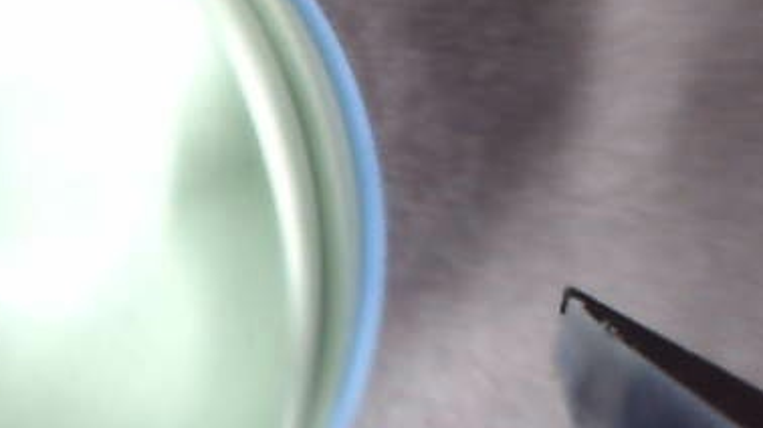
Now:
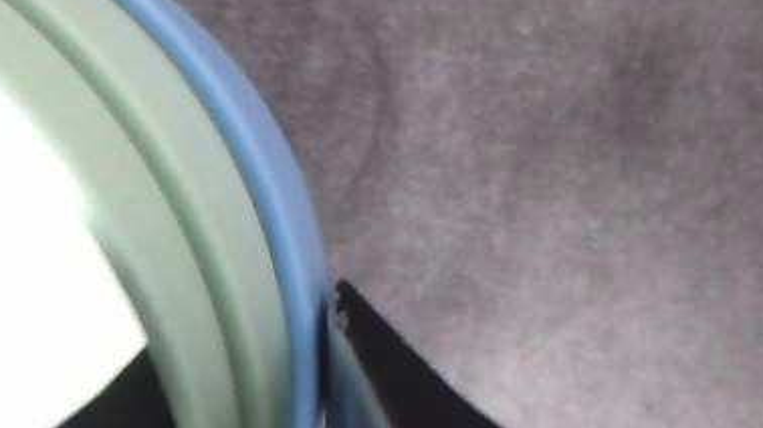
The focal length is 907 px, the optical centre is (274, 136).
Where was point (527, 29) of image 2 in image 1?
[501, 31]
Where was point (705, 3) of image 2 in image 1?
[657, 10]
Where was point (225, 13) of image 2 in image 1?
hidden
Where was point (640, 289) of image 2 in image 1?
[598, 264]
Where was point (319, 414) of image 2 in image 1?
on the gripper
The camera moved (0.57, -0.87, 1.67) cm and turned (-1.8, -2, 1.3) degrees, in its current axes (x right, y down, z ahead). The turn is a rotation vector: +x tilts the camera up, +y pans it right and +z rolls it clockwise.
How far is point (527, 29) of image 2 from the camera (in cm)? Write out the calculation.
Match in image 1: (501, 31)
Lens distortion: small
Corrected for the turn = (501, 31) rotated by (1.8, 2, -1.3) degrees = (533, -5)
Disparity in y = -5 - 29 = -34 px
Pixels from centre = -5 - 136 = -141 px
Depth = (focal length * move down - pixels from centre * move ahead) / disparity = (907 * (-0.87) - (-141) * 1.67) / (-34) = (-789.09 - (-235.47)) / (-34) = -553.62 / (-34) = 16.3 cm
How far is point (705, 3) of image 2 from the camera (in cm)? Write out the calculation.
Match in image 1: (657, 10)
Lens distortion: small
Corrected for the turn = (657, 10) rotated by (1.8, 2, -1.3) degrees = (694, -31)
Disparity in y = -31 - 3 = -34 px
Pixels from centre = -31 - 136 = -167 px
Depth = (focal length * move down - pixels from centre * move ahead) / disparity = (907 * (-0.87) - (-167) * 1.67) / (-34) = (-789.09 - (-278.89)) / (-34) = -510.2 / (-34) = 15.0 cm
